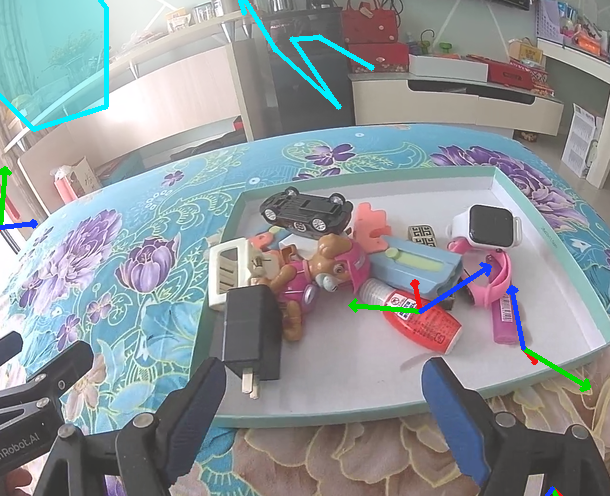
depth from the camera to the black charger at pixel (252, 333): 6.3 in
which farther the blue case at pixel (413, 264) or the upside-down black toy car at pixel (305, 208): The upside-down black toy car
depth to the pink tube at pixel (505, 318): 6.3 in
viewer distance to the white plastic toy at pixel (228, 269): 8.4 in
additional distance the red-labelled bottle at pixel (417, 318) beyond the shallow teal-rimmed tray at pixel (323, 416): 1.5 in
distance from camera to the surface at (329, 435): 5.7 in
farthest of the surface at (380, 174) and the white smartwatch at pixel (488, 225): The surface at (380, 174)
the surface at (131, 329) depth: 9.0 in
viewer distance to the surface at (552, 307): 6.5 in
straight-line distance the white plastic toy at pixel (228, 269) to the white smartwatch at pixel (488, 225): 7.8 in
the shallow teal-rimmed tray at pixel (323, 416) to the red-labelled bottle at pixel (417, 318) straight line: 3.3 in
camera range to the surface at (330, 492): 4.6 in
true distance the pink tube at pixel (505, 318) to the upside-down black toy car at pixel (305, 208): 6.5 in
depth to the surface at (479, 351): 6.2 in
